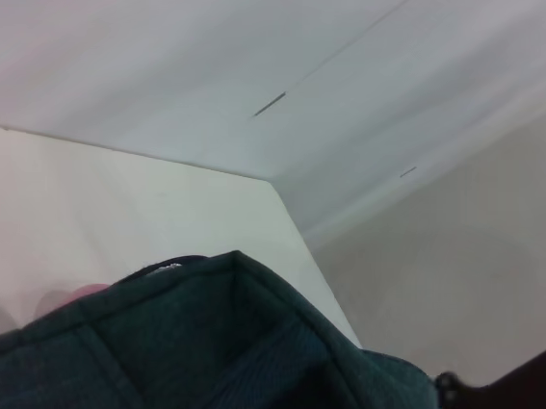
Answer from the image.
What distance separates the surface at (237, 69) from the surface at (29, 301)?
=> 280 millimeters
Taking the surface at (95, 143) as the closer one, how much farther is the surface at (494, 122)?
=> 696 millimeters
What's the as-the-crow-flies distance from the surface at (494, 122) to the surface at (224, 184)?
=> 730 millimeters
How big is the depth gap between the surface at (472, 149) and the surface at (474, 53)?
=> 606 millimeters
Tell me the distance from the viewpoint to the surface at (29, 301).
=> 400 millimeters
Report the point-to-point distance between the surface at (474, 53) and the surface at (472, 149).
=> 643 millimeters
